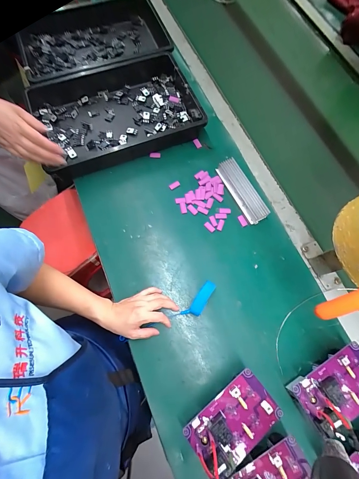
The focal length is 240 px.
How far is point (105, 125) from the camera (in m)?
0.529
